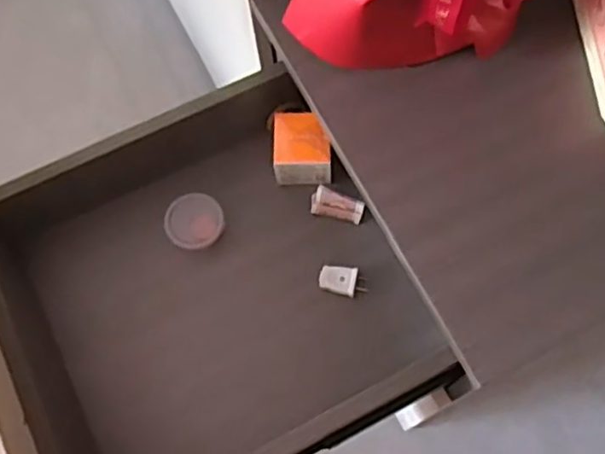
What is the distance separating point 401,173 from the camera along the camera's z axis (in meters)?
0.579

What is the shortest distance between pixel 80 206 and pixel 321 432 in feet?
1.220

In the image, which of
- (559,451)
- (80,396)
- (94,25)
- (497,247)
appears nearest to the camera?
(497,247)

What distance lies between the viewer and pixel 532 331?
20.35 inches

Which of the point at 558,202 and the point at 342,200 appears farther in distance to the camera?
the point at 342,200

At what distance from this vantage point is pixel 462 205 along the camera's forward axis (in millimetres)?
564

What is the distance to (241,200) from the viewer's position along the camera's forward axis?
767 mm

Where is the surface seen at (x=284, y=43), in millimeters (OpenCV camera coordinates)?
(-16, -178, 630)

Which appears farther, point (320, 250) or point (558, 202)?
point (320, 250)

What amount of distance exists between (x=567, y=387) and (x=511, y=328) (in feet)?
2.349

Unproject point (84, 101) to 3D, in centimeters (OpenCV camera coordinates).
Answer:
(-46.8, -27.1, 142.8)

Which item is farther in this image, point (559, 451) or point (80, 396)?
point (559, 451)

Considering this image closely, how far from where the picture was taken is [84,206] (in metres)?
0.752

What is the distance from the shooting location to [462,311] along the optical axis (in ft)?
1.745

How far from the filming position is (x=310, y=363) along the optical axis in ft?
2.335

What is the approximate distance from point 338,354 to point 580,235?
0.290 m

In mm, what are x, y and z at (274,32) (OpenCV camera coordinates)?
(-26, -190, 635)

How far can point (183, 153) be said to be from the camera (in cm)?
75.6

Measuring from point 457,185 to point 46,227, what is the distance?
462mm

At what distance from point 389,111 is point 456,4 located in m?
0.123

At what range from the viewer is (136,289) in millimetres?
745

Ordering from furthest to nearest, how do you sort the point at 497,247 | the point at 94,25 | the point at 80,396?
1. the point at 94,25
2. the point at 80,396
3. the point at 497,247

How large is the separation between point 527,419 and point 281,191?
68.0 centimetres
